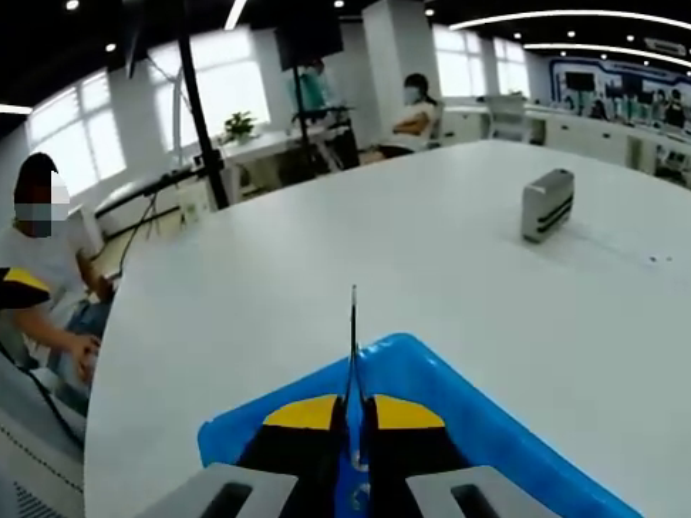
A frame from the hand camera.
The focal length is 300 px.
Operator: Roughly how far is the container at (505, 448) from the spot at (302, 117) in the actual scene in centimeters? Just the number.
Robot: 180.4
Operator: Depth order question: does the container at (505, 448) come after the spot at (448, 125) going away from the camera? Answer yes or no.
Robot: no
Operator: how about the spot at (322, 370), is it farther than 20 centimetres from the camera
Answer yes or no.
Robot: no
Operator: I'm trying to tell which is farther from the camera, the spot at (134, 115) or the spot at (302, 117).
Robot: spot at (134, 115)
